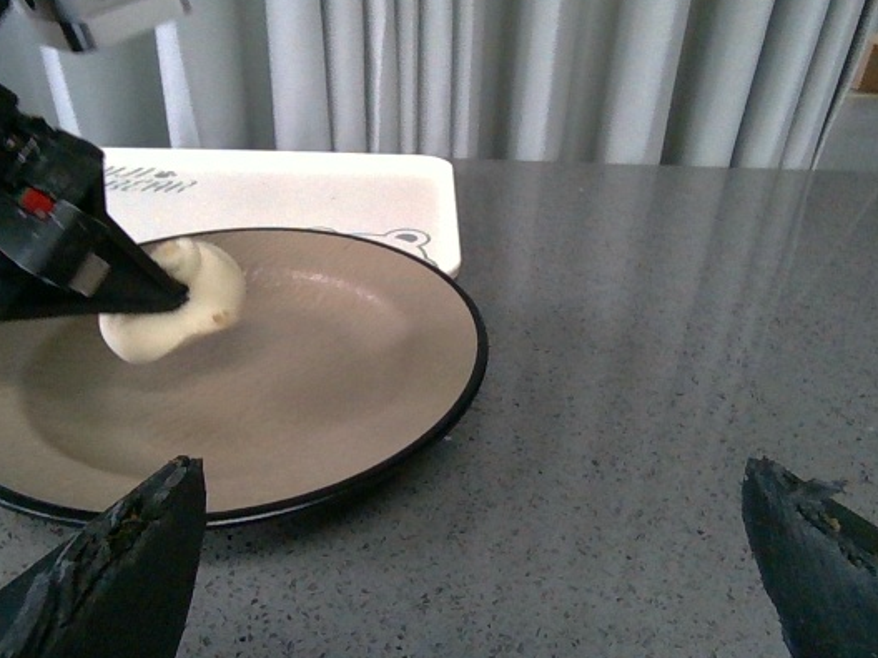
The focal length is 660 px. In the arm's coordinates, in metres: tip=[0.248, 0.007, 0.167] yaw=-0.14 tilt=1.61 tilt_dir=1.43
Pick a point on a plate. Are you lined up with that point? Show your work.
Plate: pixel (308, 373)
Spot straight below the gripper: below the image
Gap right in the image ≈ -0.057 m
Gap up in the image ≈ 0.197 m
Image right, in the arm's axes = (cos(yaw), sin(yaw)) = (cos(-0.14), sin(-0.14)) = (0.990, -0.140)
Image up, in the arm's axes = (-sin(yaw), cos(yaw)) = (0.140, 0.990)
Move = gap right × image right + gap up × image up = -0.057 × (0.990, -0.140) + 0.197 × (0.140, 0.990) = (-0.029, 0.203) m
Goal = tip + move = (0.248, 0.007) + (-0.029, 0.203) = (0.219, 0.210) m
Length of the move = √((-0.029)² + 0.203²) = 0.205 m
Lined up (within 0.02 m)? 0.205 ≥ 0.02, so no
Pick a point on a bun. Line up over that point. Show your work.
Bun: pixel (192, 309)
Spot straight below the gripper: below the image
Gap right in the image ≈ -0.098 m
Gap up in the image ≈ 0.169 m
Image right, in the arm's axes = (cos(yaw), sin(yaw)) = (cos(-0.14), sin(-0.14)) = (0.990, -0.140)
Image up, in the arm's axes = (-sin(yaw), cos(yaw)) = (0.140, 0.990)
Move = gap right × image right + gap up × image up = -0.098 × (0.990, -0.140) + 0.169 × (0.140, 0.990) = (-0.073, 0.181) m
Goal = tip + move = (0.248, 0.007) + (-0.073, 0.181) = (0.175, 0.188) m
Length of the move = √((-0.073)² + 0.181²) = 0.195 m
Already lined up (within 0.02 m)? 0.195 ≥ 0.02, so no
